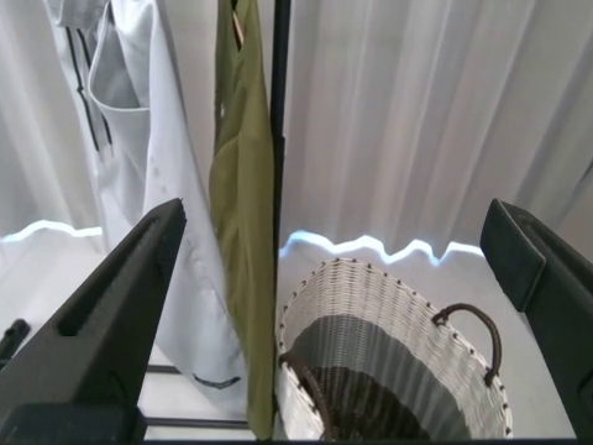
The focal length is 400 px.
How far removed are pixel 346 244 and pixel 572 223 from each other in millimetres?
757

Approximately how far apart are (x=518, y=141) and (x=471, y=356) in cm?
91.4

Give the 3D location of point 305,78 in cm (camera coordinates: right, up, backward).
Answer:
(2.8, 43.0, -119.0)

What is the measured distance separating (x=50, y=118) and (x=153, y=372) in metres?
0.864

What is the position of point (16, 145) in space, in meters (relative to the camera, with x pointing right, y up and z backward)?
(-0.945, 0.261, -1.354)

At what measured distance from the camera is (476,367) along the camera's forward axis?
66.3 centimetres

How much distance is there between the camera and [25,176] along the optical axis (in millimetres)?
1424

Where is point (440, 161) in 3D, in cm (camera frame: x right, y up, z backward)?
(48.8, 20.8, -134.2)

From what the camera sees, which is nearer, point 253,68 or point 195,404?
point 253,68

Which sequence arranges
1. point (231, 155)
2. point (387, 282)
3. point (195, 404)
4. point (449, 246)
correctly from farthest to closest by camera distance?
point (449, 246), point (195, 404), point (387, 282), point (231, 155)

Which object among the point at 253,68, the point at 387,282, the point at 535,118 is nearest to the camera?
the point at 253,68

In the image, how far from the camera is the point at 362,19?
1.104 metres

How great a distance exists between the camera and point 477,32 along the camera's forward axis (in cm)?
110.1

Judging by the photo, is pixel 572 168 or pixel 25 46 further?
pixel 572 168

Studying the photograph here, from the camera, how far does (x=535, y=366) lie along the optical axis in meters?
1.202

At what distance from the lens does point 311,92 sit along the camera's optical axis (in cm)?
121.7

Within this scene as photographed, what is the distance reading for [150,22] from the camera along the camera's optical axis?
0.387 m

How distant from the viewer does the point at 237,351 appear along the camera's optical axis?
67.7 cm

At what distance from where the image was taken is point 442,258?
1.571 metres

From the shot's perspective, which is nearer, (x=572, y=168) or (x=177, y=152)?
(x=177, y=152)

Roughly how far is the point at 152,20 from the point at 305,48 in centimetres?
83.2

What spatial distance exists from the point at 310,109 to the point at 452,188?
576 mm

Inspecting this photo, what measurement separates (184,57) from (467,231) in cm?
117.8
